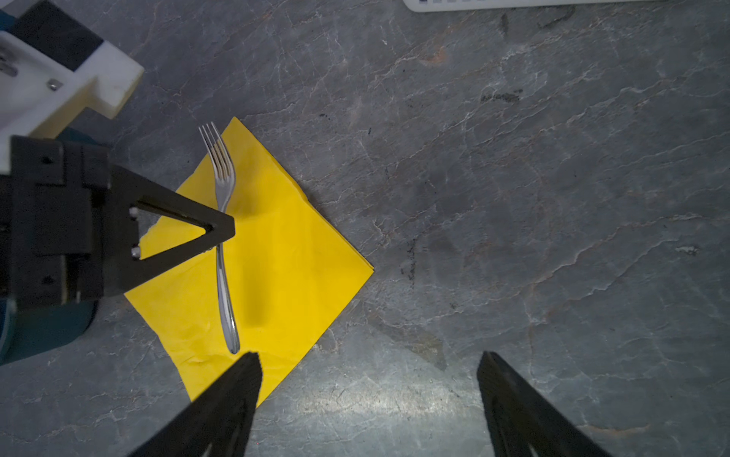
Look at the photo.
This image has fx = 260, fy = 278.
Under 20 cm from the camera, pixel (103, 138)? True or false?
false
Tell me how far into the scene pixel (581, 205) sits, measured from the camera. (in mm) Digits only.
171
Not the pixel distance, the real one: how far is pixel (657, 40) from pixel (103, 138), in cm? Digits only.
53.0
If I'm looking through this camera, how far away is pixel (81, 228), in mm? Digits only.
116
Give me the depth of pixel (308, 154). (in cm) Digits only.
23.1
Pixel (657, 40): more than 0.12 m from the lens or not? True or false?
true
